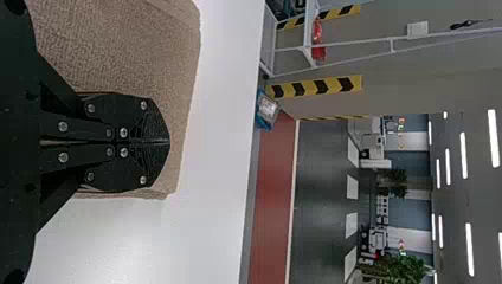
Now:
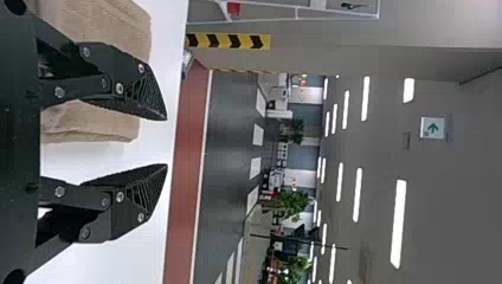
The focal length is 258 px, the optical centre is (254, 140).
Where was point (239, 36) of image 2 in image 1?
[326, 80]
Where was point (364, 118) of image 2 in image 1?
[495, 164]
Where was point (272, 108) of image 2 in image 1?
[367, 157]
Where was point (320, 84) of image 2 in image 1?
[422, 128]
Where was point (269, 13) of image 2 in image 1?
[357, 53]
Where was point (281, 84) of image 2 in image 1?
[374, 131]
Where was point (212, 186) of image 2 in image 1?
[303, 245]
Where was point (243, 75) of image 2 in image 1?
[332, 122]
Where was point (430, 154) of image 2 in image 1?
out of view
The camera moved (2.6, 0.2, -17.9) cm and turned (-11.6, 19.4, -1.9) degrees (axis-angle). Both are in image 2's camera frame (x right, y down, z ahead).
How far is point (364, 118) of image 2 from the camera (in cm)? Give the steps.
In image 1: (495, 164)
Lens distortion: small
Without the rotation = (495, 164) rotated by (11.6, -19.4, 1.9) degrees = (367, 117)
Disparity in x = 367 - 364 = 3 px, too small to triangulate
Depth ≈ 615.7 cm
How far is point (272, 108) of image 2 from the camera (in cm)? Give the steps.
In image 1: (367, 157)
Lens distortion: small
Without the rotation = (367, 157) rotated by (11.6, -19.4, 1.9) degrees = (274, 107)
Disparity in x = 274 - 272 = 2 px, too small to triangulate
Depth ≈ 921.8 cm
